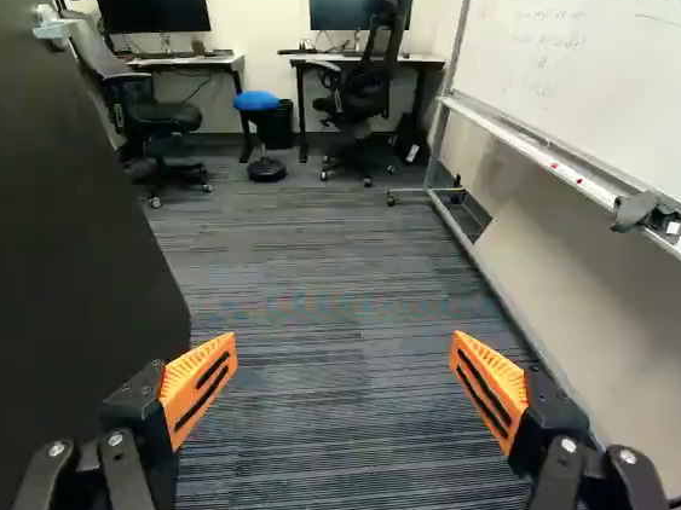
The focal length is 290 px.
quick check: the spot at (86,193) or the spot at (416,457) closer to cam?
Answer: Closer: the spot at (86,193)
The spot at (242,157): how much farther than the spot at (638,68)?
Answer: About 205 cm further away.
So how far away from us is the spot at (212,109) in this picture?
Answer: Somewhere near 298 cm.
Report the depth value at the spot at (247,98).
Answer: 204 cm, roughly.
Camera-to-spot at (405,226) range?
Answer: The depth is 189 cm.
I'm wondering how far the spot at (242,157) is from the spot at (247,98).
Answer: Straight line: 78 cm.
